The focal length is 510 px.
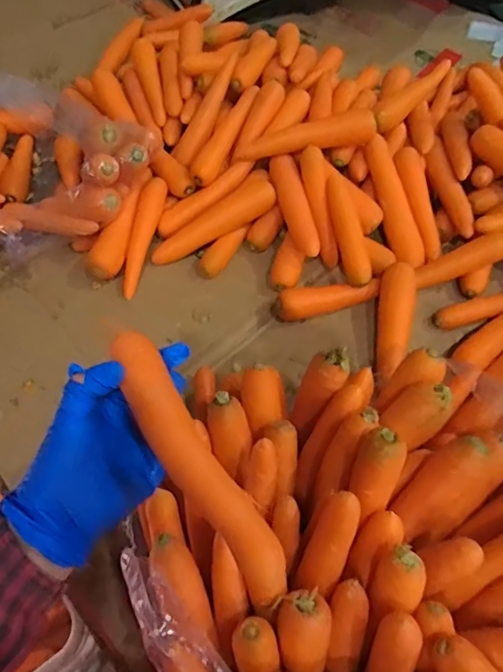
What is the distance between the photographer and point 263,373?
482 millimetres

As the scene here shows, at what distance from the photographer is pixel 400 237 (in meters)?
0.679

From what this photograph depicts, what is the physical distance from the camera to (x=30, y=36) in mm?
938

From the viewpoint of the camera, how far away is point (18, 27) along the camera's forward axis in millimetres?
954

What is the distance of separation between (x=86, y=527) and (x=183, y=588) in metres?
0.115

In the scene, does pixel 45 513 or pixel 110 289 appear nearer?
pixel 45 513

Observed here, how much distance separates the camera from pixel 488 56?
0.960 metres

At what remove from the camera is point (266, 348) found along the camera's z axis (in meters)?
0.641

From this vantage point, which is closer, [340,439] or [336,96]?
[340,439]

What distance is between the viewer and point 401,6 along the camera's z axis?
105.1 cm

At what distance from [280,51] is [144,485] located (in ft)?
2.306

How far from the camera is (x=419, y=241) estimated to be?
0.672 m

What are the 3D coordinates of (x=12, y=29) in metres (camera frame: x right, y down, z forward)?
(-0.458, -0.587, 0.949)

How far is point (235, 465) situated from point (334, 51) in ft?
2.557

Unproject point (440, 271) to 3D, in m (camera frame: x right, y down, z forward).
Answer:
(0.238, -0.081, 0.656)

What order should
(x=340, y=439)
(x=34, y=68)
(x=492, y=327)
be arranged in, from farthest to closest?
1. (x=34, y=68)
2. (x=492, y=327)
3. (x=340, y=439)

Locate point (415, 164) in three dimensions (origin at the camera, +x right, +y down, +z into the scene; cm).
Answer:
(21.9, -22.9, 69.3)

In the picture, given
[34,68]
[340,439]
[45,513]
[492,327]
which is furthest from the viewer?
[34,68]

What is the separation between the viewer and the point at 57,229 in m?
0.655

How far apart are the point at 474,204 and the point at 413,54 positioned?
44.0cm

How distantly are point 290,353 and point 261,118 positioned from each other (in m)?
0.335

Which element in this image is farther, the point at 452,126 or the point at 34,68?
the point at 34,68

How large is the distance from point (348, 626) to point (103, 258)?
0.480 meters
